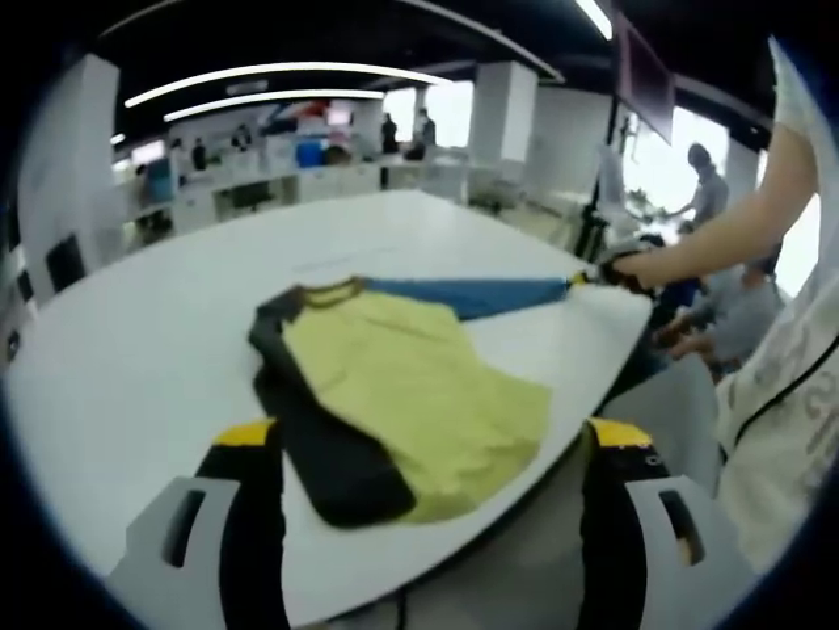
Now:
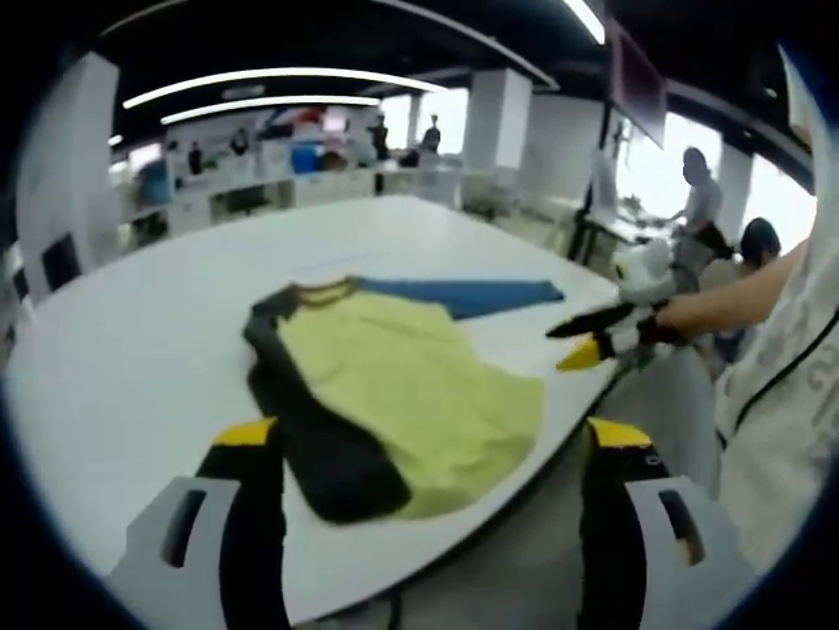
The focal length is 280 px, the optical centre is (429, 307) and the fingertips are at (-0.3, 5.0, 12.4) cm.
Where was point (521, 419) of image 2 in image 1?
[526, 424]
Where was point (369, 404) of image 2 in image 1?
[373, 409]
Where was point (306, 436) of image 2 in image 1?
[310, 440]
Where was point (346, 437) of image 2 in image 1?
[350, 442]
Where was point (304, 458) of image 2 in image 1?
[309, 463]
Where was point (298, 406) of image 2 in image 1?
[302, 410]
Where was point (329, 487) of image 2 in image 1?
[334, 492]
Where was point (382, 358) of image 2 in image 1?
[387, 362]
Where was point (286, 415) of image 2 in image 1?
[288, 417]
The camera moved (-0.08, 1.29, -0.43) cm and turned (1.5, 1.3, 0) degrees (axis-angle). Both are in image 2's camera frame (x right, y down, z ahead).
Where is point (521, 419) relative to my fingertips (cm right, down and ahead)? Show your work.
Match in image 1: (526, 424)
Lens distortion: too large to triangulate
Depth ≈ 29.9 cm
Right of the camera ≈ 10.8 cm
Down from the camera ≈ 13.3 cm
From the fingertips = (right, down, depth) - fingertips = (10.8, 13.3, 29.9) - (-0.3, 5.0, 12.4) = (11.1, 8.3, 17.5) cm
Is that point where the fingertips would close? no
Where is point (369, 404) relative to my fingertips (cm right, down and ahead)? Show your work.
Match in image 1: (373, 409)
Lens distortion: small
Corrected for the turn = (373, 409) rotated by (-1.5, -1.3, 0) degrees = (366, 418)
Parallax in y = 418 - 404 = 14 px
Pixels from centre = 418 - 307 = 111 px
Depth = (focal length · move down - pixels from centre · move ahead) / parallax = (280 · 1.29 - 111 · (-0.43)) / 14 = (361.2 - (-47.73)) / 14 = 408.93 / 14 = 29.2 cm
Right of the camera ≈ -6.8 cm
Down from the camera ≈ 10.9 cm
From the fingertips = (right, down, depth) - fingertips = (-6.8, 10.9, 29.2) - (-0.3, 5.0, 12.4) = (-6.5, 5.9, 16.8) cm
Is that point where the fingertips would close? no
